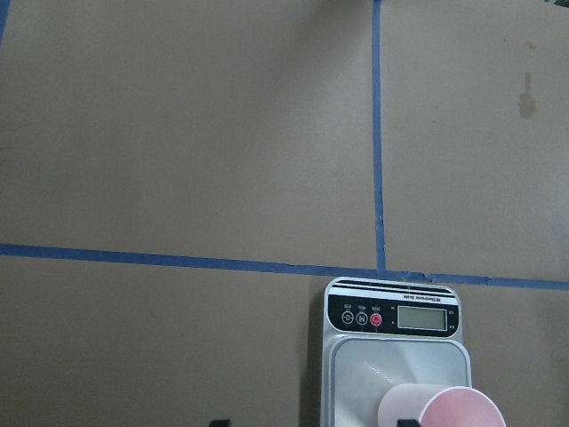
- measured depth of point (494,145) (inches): 20.0
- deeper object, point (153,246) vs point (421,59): point (421,59)
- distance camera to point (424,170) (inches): 18.8
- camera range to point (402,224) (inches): 18.0
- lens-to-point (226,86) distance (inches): 17.5
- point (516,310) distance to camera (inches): 18.3
